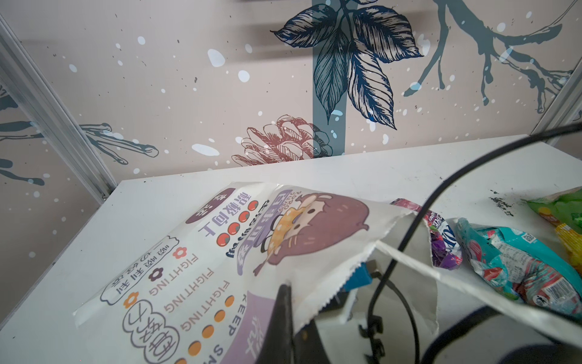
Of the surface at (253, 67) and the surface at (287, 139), the surface at (253, 67) is higher.
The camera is 11.9 inches above the tabletop.
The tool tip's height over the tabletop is 8.1 inches.
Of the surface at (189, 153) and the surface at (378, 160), the surface at (189, 153) is higher.
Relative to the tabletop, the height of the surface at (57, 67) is 9.7 inches.
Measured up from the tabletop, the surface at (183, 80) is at 8.0 inches.
